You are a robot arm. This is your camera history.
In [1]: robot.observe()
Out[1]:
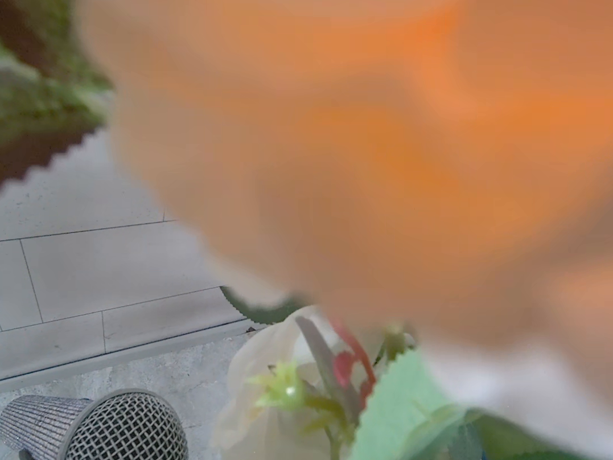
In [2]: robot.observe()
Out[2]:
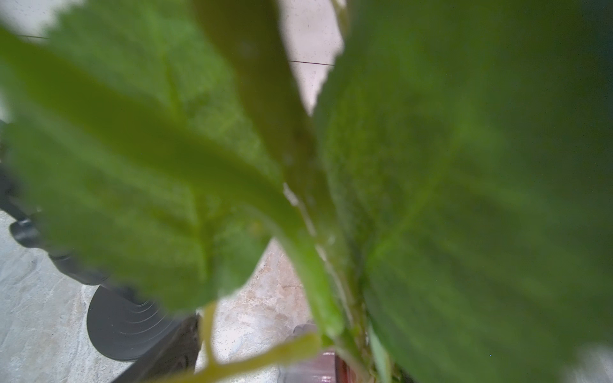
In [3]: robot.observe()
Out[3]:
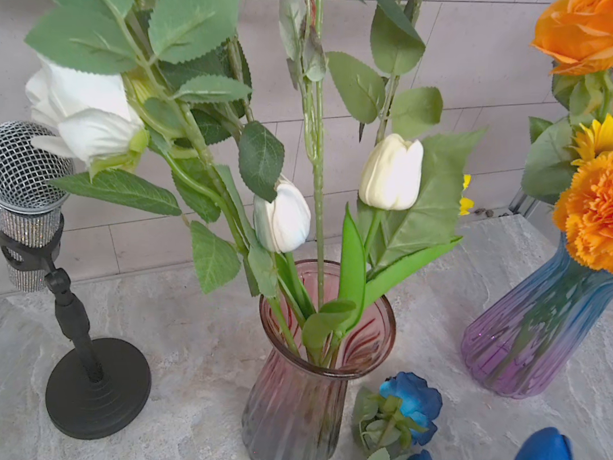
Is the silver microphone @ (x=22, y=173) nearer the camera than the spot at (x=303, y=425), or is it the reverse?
the silver microphone @ (x=22, y=173)
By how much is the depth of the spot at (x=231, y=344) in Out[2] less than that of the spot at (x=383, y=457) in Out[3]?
11.6 cm
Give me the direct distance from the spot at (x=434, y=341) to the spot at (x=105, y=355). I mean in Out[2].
31.2 cm
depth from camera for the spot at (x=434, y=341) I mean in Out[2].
6.1 cm
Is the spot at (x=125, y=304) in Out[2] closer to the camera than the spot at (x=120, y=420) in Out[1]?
no
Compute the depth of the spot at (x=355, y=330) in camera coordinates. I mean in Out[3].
30.6 cm
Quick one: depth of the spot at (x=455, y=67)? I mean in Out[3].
57.4 cm
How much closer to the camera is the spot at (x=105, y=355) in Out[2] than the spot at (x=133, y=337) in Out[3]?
23.6 cm
